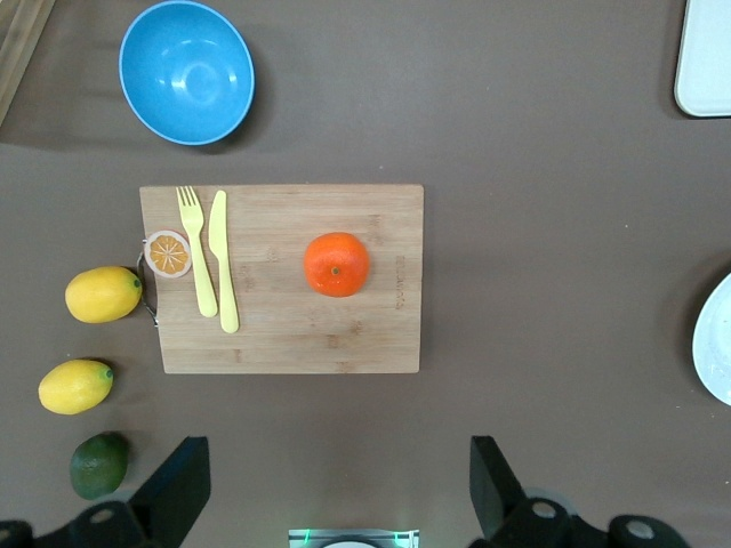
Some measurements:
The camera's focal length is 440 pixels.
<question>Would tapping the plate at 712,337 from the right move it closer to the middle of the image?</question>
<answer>Yes.</answer>
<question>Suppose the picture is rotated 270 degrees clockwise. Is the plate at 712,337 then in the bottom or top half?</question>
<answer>Top.</answer>
